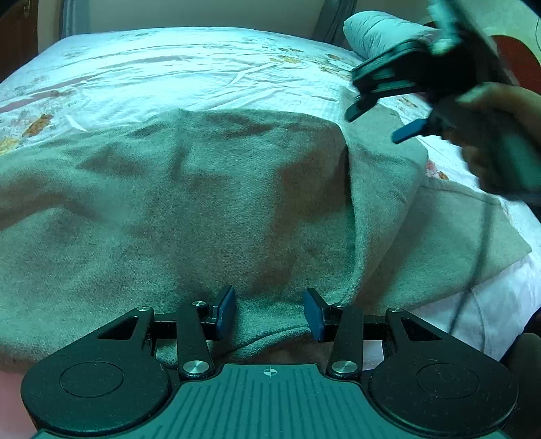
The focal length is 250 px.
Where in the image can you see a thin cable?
(477, 266)

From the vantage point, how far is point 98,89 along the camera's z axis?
300 millimetres

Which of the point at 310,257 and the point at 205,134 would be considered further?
the point at 205,134

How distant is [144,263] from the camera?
0.142 m

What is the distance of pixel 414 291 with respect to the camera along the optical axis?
0.183 meters

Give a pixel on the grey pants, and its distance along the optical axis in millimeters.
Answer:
[202,202], 177 millimeters

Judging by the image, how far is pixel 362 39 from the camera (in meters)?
0.832

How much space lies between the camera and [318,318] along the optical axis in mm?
106

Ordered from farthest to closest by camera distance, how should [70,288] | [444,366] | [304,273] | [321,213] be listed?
[321,213] > [304,273] > [70,288] > [444,366]

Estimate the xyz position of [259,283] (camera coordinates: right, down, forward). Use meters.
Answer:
(-0.005, 0.032, 0.157)

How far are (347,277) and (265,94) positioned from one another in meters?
0.313

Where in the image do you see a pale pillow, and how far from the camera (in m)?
(378, 30), 0.716 m

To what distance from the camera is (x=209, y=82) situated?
0.348 metres

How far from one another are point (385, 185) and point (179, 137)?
0.687 ft

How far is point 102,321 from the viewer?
0.115 m

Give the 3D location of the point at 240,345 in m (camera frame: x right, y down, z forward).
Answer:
(-0.015, 0.060, 0.125)

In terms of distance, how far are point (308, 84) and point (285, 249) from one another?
39.9cm

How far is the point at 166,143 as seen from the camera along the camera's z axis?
202 millimetres

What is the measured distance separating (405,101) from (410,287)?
652mm

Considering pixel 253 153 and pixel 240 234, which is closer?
pixel 240 234
